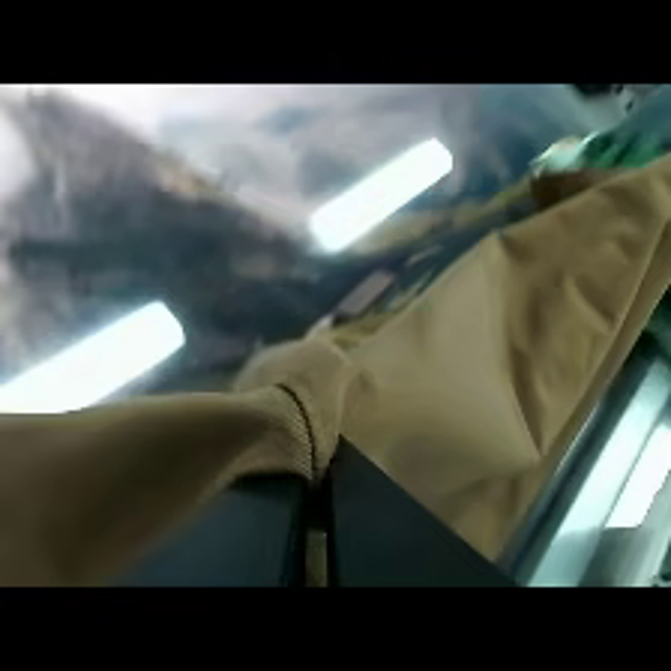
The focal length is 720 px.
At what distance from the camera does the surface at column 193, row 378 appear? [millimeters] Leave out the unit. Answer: 553
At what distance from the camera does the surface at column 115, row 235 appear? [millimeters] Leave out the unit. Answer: 570
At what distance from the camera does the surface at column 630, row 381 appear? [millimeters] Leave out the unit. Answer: 845
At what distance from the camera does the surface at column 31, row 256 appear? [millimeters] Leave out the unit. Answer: 529
